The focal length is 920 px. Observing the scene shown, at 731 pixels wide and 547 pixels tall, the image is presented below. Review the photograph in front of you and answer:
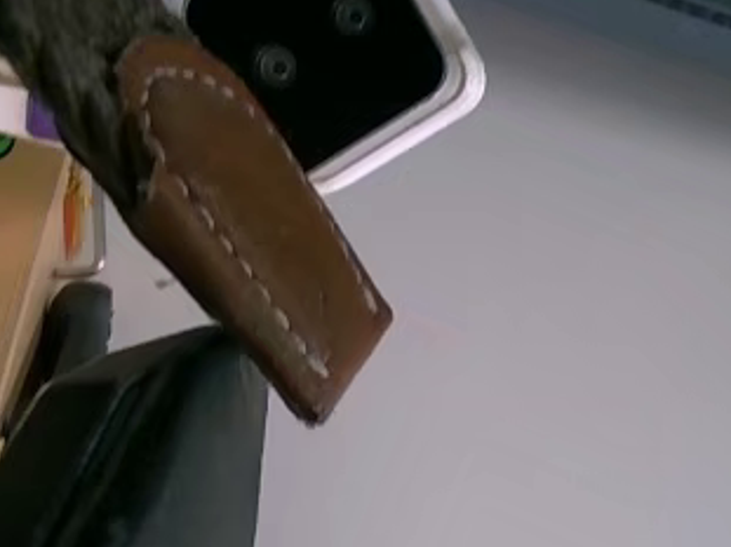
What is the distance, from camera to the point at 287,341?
90mm

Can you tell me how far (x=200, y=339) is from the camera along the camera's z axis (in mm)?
85

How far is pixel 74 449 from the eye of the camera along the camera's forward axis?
7.1cm

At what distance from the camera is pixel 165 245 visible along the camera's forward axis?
0.276 feet

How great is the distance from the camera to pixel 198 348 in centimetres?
8.2

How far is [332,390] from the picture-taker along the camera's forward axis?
0.309 feet

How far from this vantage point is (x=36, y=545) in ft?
0.218

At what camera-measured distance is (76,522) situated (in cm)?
6.7

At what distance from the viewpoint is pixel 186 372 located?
0.261 ft
